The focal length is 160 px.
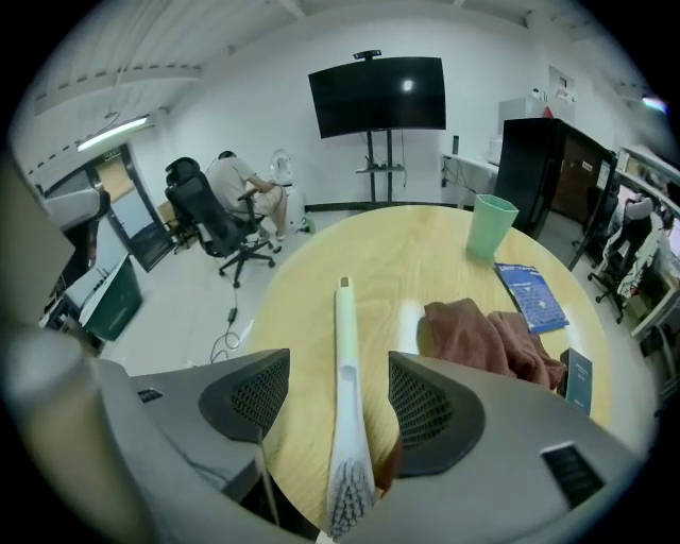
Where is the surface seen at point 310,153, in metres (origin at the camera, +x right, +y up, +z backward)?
(-0.408, 2.380, -2.530)

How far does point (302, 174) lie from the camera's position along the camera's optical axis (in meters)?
2.847

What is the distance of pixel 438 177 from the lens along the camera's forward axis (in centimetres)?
225.6

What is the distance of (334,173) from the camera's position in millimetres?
2726

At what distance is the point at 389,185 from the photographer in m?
2.295

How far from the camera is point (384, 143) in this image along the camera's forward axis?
6.837ft

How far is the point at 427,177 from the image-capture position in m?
2.319

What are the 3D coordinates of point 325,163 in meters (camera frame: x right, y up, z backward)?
(-0.129, 2.202, -2.610)

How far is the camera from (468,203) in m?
2.338

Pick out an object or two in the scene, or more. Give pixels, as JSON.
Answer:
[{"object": "brush", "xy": [345, 351]}]

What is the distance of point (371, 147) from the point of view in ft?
6.174
